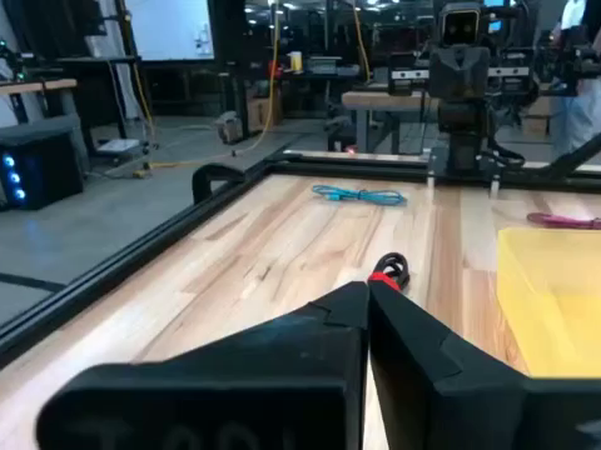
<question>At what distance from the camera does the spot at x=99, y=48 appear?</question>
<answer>381.1 cm</answer>
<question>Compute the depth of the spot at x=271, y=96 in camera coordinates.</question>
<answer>428.6 cm</answer>
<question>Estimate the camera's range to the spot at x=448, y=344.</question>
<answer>6.7 cm</answer>
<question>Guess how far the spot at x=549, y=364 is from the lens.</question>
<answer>27.3 cm</answer>
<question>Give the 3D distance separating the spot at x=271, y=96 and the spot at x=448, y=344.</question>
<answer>444.6 cm</answer>
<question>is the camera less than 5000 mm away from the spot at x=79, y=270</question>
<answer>yes</answer>
